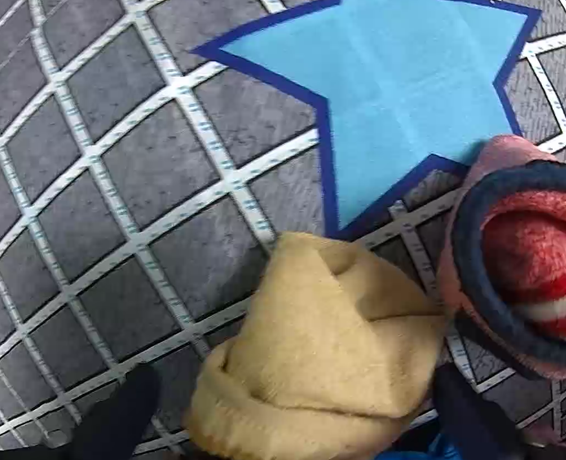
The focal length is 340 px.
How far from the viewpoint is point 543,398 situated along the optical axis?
109 mm

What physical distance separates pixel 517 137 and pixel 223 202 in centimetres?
10.5

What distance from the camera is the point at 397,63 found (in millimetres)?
101

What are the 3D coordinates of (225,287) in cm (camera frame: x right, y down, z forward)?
(-2.0, 2.0, 11.4)

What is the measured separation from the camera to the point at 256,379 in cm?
8.1

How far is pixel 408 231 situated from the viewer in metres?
0.108

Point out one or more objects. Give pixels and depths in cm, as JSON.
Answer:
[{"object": "rolled beige sock", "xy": [321, 365], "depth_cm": 8.3}, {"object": "grey checked mat", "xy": [84, 144], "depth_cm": 11.1}, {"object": "light blue star", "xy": [392, 78], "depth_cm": 10.2}]

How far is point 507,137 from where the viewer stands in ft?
0.306

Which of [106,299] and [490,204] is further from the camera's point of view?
[106,299]

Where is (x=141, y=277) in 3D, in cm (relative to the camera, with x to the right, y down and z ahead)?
(-5.2, 1.6, 11.6)

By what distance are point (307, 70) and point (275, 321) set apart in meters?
0.079

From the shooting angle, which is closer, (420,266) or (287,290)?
(287,290)

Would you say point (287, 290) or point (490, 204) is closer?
point (490, 204)

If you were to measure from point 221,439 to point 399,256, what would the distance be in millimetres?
80

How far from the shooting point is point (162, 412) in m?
0.122

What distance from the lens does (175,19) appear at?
102 mm

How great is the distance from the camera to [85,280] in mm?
118

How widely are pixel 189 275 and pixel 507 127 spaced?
0.127m
